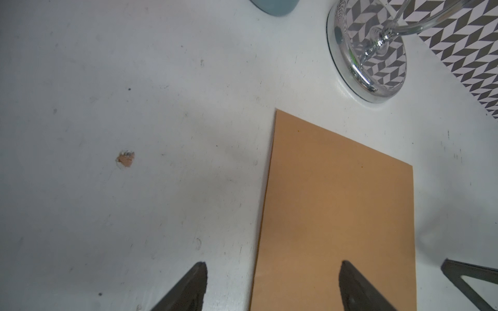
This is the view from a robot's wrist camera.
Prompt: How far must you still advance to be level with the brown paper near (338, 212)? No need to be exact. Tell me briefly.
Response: 0.10 metres in the pointing direction.

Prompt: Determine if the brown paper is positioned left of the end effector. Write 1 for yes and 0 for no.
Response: 0

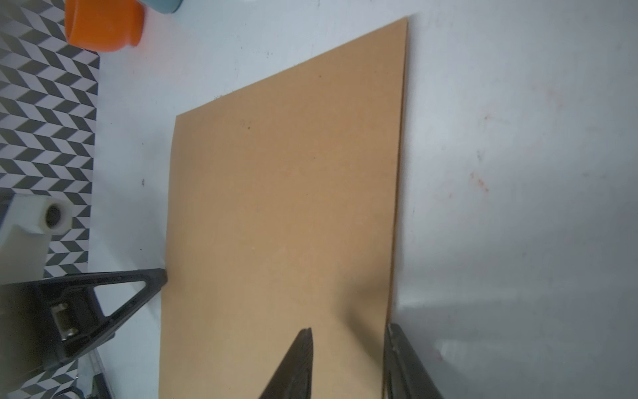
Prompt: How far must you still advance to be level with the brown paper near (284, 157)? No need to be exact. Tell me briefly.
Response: 0.07 metres in the pointing direction.

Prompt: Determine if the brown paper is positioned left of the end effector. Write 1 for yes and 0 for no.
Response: 1

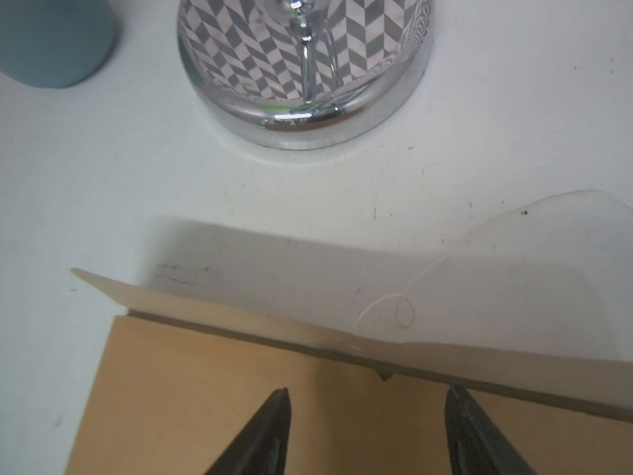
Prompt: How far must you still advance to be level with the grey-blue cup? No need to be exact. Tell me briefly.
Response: 0.11 metres in the pointing direction.

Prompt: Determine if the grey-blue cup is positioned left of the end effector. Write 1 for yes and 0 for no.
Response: 1

